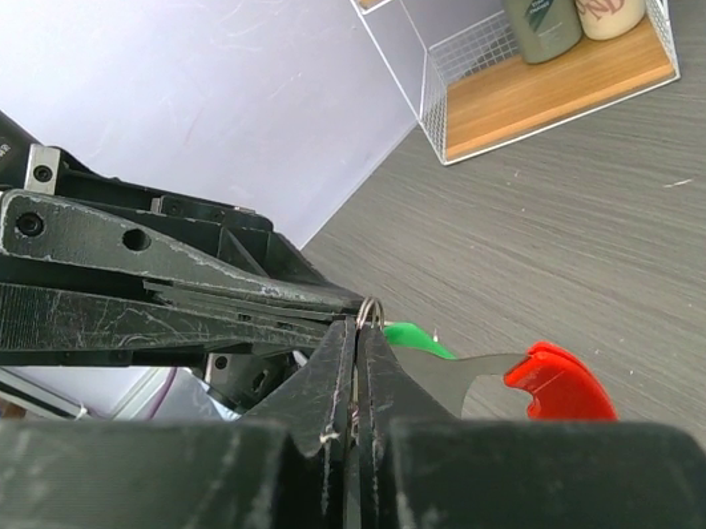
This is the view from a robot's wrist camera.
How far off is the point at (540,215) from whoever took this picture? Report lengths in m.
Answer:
Its depth is about 0.583 m.
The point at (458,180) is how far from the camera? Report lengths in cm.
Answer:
70.1 cm from the camera.
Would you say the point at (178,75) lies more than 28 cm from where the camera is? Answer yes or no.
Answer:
Yes
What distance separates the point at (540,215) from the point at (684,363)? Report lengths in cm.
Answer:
22.8 cm
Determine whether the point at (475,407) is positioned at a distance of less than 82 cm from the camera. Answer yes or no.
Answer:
Yes
